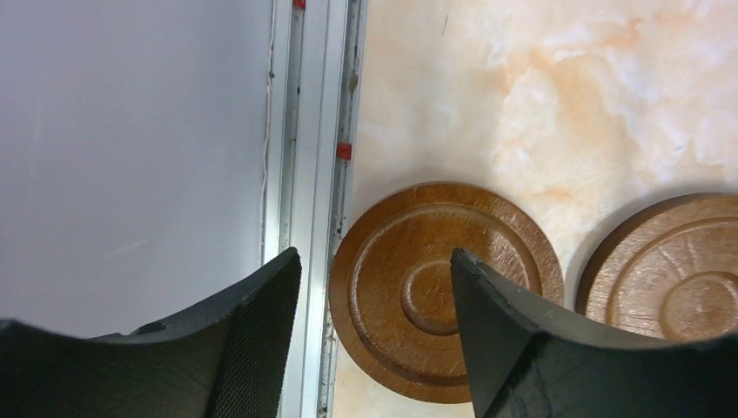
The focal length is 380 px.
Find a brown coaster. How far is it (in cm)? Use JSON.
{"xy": [392, 313], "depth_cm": 18.6}
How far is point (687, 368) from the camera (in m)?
0.042
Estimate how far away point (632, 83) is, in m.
0.162
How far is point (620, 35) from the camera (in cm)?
15.9
